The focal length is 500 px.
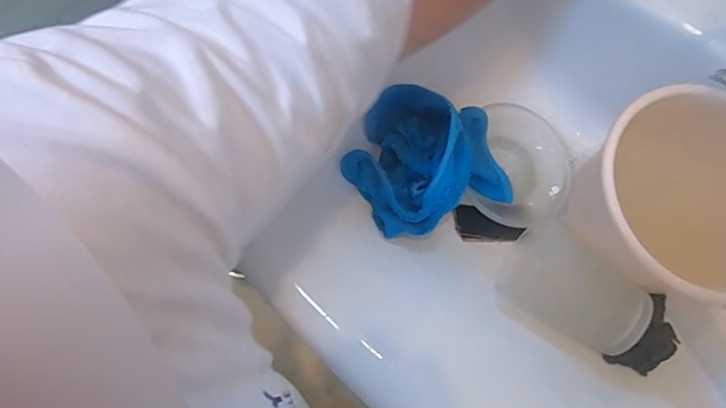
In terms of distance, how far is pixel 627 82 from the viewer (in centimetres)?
38.7

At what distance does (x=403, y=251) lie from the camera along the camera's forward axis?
0.36 m

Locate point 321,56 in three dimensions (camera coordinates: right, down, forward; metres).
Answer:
(-0.018, -0.062, 0.207)

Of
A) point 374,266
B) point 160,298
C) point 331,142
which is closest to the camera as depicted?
point 160,298

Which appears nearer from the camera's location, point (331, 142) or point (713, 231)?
point (331, 142)

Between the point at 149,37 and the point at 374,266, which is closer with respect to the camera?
the point at 149,37

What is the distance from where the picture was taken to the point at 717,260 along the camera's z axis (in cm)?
35.6

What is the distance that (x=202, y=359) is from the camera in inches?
6.59

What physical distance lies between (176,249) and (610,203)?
27.7 cm

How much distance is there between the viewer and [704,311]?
39.1cm

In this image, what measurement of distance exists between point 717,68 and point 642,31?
0.06m

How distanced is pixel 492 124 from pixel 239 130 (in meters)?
0.29

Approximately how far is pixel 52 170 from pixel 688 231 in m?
0.41

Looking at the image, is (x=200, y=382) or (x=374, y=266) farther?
(x=374, y=266)

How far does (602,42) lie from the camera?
15.24 inches

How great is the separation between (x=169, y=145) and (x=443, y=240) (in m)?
0.27

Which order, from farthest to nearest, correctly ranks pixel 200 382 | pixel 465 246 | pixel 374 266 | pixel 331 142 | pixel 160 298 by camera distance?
pixel 465 246
pixel 374 266
pixel 331 142
pixel 200 382
pixel 160 298

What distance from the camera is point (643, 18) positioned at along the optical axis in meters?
0.36

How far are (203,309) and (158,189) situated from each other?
0.04 metres

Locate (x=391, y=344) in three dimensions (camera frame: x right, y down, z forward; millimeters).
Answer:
(17, 84, 301)

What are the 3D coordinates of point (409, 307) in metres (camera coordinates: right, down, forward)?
(0.030, 0.066, 0.323)

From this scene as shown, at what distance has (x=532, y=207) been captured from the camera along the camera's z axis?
416 millimetres

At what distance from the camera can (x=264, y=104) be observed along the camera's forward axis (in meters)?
0.18
